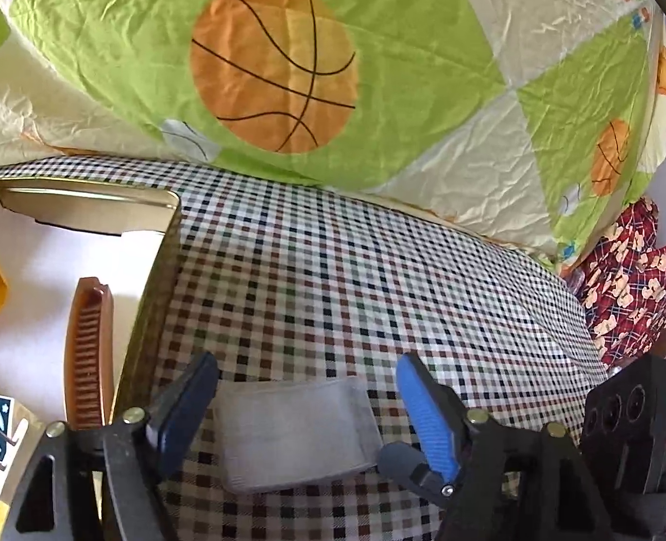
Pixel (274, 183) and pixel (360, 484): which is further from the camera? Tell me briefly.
Probably pixel (274, 183).

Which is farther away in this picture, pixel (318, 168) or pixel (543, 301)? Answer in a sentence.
Pixel (543, 301) is farther.

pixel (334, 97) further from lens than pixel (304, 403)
yes

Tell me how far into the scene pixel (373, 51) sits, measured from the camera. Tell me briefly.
About 8.1 inches from the camera.

